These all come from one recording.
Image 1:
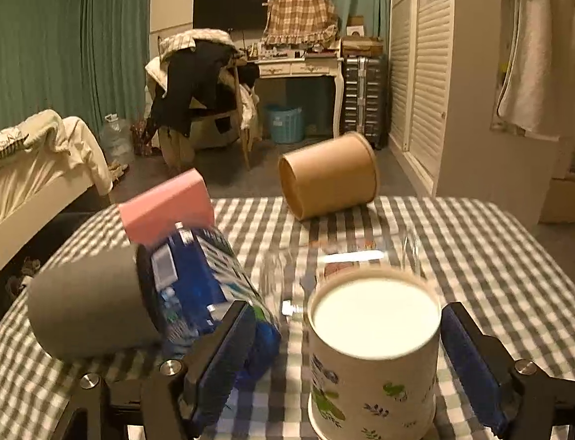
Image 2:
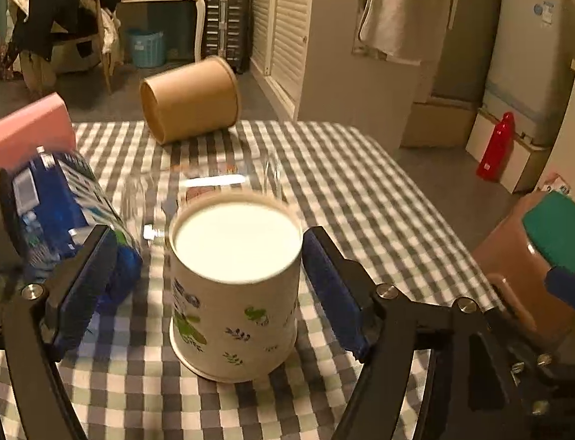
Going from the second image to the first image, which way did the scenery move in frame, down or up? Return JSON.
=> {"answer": "down"}
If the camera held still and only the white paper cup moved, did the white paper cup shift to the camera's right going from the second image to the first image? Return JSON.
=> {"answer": "yes"}
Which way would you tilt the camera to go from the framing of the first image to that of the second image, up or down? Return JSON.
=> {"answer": "down"}
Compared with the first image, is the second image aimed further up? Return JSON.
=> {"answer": "no"}
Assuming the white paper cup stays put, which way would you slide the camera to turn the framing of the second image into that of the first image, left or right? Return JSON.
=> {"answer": "left"}
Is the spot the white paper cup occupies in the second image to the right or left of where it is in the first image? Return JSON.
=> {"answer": "left"}
